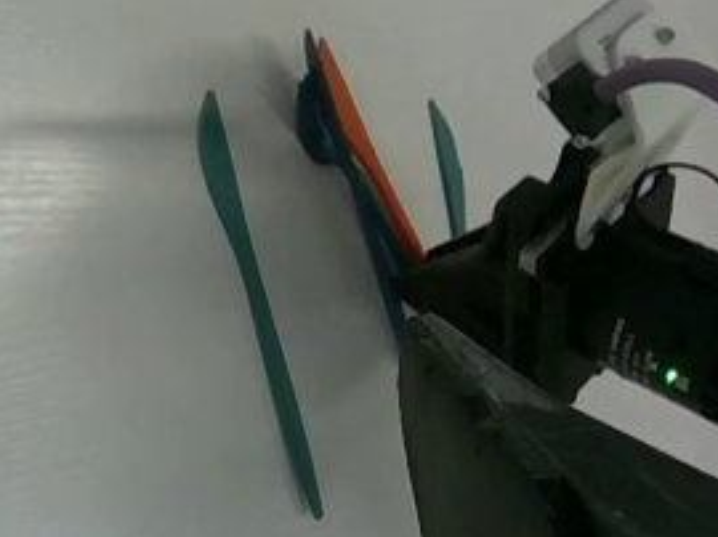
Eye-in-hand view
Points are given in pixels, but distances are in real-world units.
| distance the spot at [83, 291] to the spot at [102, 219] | 3 cm |
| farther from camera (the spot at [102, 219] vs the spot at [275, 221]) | The spot at [275, 221] |
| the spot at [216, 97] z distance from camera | 42 cm |
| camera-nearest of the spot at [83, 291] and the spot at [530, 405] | The spot at [530, 405] |
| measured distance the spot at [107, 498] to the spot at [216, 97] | 16 cm |
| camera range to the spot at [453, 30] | 52 cm |
